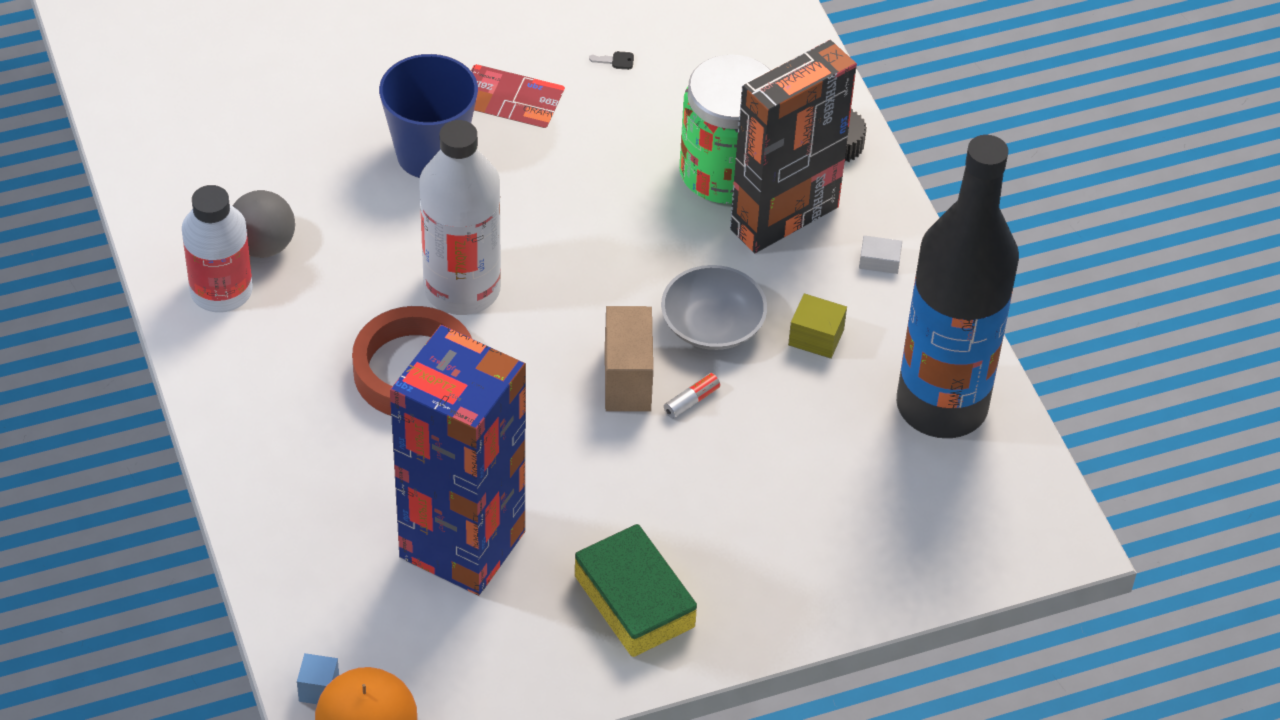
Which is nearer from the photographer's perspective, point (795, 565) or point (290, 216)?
point (795, 565)

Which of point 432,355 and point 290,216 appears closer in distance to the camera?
point 432,355

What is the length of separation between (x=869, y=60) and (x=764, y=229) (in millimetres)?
1410

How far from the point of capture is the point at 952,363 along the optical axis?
2302 millimetres

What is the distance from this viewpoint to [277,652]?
2.228 metres

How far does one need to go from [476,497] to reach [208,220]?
0.368m

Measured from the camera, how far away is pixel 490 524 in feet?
7.279

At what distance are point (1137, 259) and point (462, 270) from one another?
145.9 cm

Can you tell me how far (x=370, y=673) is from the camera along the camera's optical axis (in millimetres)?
2143

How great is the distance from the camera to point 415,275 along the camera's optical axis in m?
2.468

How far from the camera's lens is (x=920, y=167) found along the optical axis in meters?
3.728

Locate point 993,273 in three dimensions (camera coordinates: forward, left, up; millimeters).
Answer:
(2230, -268, 66)

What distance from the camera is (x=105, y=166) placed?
8.314 feet

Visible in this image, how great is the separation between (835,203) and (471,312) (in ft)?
1.087

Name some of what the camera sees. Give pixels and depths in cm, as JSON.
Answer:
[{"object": "battery", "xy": [692, 395], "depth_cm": 238.0}]

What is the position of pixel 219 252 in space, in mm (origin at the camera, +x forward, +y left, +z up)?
(2378, 340, 87)

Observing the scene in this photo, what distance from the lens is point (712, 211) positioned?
2523 millimetres
